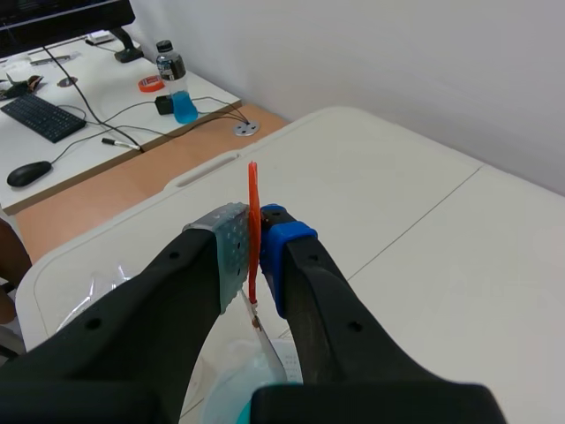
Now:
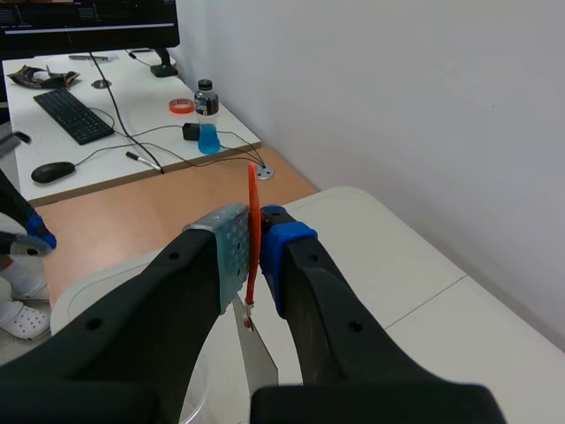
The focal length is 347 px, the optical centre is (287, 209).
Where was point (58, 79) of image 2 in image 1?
[22, 86]
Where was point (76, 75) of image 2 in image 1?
[39, 78]
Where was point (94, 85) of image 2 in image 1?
[60, 84]
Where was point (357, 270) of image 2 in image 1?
[356, 185]
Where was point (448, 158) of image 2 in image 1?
[438, 45]
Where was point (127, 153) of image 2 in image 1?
[103, 139]
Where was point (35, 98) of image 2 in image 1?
[2, 109]
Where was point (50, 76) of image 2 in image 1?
[13, 84]
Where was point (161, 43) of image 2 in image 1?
[116, 22]
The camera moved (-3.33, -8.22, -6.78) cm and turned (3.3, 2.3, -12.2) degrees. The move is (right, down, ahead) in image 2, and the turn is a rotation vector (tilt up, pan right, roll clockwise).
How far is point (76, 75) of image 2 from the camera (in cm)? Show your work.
In image 1: (39, 78)
Lens distortion: small
Without the rotation = (39, 78) rotated by (-3.3, -2.3, 12.2) degrees = (56, 46)
Disparity in y = 46 - 75 = -29 px
Pixels from centre = 46 - 209 = -163 px
Depth = (focal length * move down - pixels from centre * move ahead) / disparity = (347 * (-8.22) - (-163) * (-6.78)) / (-29) = (-2852.34 - 1105.14) / (-29) = -3957.48 / (-29) = 136.5 cm
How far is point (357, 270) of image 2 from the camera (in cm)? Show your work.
In image 1: (356, 185)
Lens distortion: small
Without the rotation = (356, 185) rotated by (-3.3, -2.3, 12.2) degrees = (343, 218)
Disparity in y = 218 - 270 = -52 px
Pixels from centre = 218 - 209 = 9 px
Depth = (focal length * move down - pixels from centre * move ahead) / disparity = (347 * (-8.22) - 9 * (-6.78)) / (-52) = (-2852.34 - (-61.02)) / (-52) = -2791.32 / (-52) = 53.7 cm
